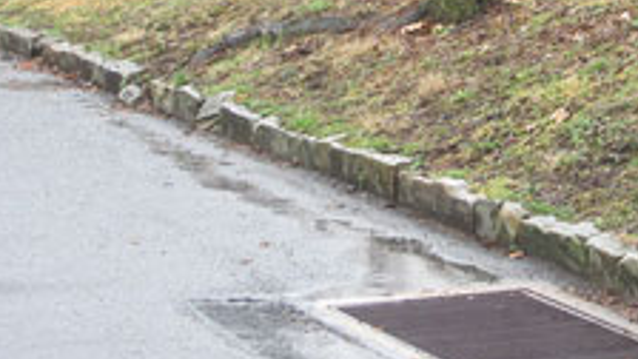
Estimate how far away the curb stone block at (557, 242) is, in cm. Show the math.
Edges: (516, 232), (586, 250)
Actual size ≈ 32.2 cm
Apparent size = sqrt((586 - 516)^2 + (250 - 232)^2) = 72 px
Focal length ≈ 1650 px
Depth = focal length * actual size / apparent size = 1650 * 32.2 / 72 = 737.9 cm
